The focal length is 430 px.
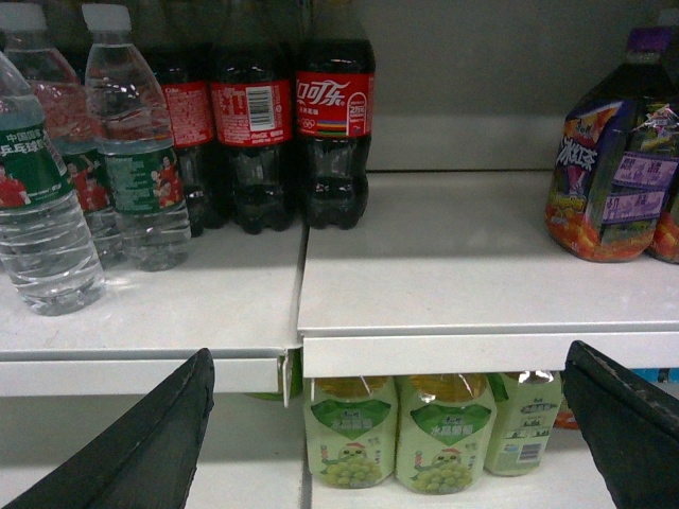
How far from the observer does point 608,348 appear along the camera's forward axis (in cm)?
32.5

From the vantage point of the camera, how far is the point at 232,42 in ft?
1.266

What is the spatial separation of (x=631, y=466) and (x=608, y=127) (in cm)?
36.3

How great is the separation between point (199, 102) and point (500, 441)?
1.502 feet

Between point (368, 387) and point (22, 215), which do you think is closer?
point (22, 215)

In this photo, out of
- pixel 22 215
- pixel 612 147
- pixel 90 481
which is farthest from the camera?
pixel 612 147

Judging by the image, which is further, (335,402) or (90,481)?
(335,402)

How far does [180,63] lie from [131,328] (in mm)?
242

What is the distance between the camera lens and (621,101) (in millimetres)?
350

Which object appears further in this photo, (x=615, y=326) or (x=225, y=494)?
(x=225, y=494)

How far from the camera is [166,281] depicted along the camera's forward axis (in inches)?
15.57

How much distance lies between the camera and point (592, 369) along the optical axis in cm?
9.0

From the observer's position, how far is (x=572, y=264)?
402 millimetres

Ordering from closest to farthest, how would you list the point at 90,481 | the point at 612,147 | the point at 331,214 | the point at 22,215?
the point at 90,481, the point at 22,215, the point at 612,147, the point at 331,214

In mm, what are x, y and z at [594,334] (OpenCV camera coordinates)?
(191, 55, 324)

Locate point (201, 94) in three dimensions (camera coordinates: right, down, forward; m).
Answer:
(-0.140, -0.162, 0.404)

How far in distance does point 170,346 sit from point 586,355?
0.300 meters

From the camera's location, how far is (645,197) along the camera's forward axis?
372mm

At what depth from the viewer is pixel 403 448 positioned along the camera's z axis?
1.434 ft

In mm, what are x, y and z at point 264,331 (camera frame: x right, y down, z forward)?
(-66, 55, 337)

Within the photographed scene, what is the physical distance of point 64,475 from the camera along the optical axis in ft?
0.206

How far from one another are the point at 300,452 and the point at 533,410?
0.280 m

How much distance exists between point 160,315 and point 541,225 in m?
0.406
